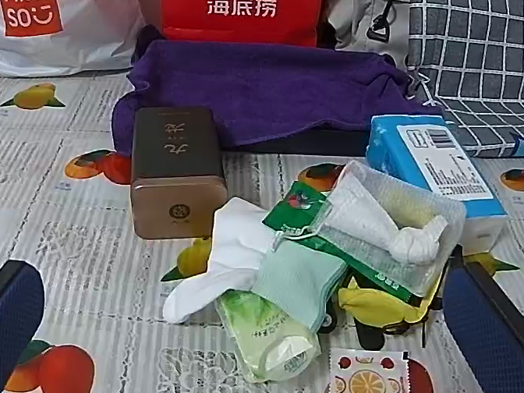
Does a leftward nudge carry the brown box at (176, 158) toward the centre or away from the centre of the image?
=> away from the centre
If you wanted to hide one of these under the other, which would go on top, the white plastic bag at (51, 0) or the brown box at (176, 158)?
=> the white plastic bag
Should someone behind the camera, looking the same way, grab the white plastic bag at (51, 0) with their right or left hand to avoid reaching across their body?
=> left
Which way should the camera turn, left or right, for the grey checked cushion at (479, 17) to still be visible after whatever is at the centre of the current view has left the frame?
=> right
